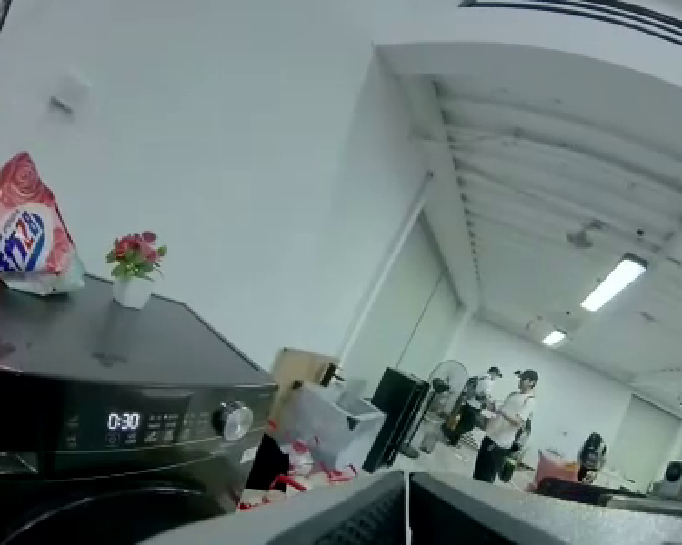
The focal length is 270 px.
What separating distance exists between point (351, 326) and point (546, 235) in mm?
2084

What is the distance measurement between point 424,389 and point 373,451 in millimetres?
804

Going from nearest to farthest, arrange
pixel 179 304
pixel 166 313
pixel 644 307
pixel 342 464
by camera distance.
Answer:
pixel 166 313
pixel 179 304
pixel 342 464
pixel 644 307

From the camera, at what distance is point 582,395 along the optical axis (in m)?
3.22

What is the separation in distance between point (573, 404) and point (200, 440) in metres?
5.39

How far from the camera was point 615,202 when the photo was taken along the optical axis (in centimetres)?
140.0

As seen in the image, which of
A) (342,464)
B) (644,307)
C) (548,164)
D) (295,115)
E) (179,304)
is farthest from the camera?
(644,307)

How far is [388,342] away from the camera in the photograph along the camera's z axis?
3066 mm

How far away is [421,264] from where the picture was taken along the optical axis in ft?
10.17

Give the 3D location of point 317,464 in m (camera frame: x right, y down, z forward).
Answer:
(-0.173, 1.034, 1.284)

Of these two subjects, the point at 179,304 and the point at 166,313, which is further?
the point at 179,304

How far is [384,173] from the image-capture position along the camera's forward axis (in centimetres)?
184.8

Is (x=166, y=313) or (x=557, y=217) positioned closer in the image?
(x=166, y=313)

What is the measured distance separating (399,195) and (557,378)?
4298mm

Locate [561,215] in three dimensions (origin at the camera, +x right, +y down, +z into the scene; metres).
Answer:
(1.828, -0.596, 1.928)

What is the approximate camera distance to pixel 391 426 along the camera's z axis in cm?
225.3

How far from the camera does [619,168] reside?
3.925ft

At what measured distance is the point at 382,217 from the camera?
6.553ft

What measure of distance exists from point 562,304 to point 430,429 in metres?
2.69

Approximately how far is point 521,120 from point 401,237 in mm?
1215

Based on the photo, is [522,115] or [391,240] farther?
[391,240]

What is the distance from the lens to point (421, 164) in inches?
85.26

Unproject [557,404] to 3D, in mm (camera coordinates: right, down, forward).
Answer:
(3664, 2125, 3366)
